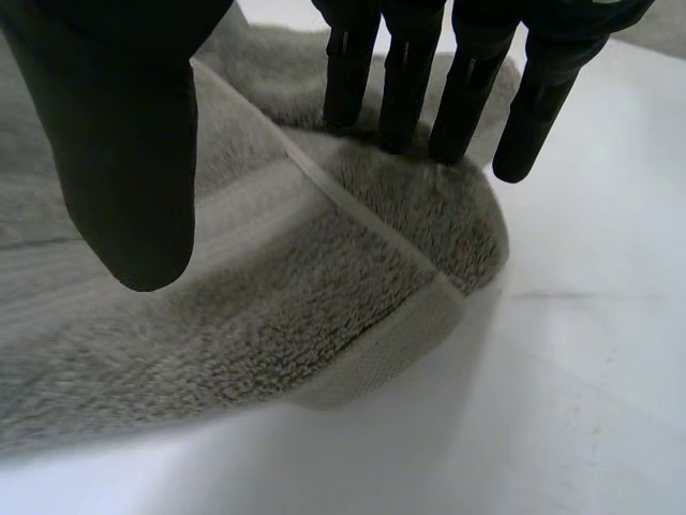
The image puts the spot at pixel (645, 197) at a depth of 10 inches.
Of the spot at pixel (615, 369) and the spot at pixel (585, 474), the one sitting further away is the spot at pixel (615, 369).
Depth-wise, of the spot at pixel (616, 347) and the spot at pixel (92, 112), the nearer is the spot at pixel (92, 112).
The estimated depth of the spot at pixel (464, 489) from the camera is 5 inches.
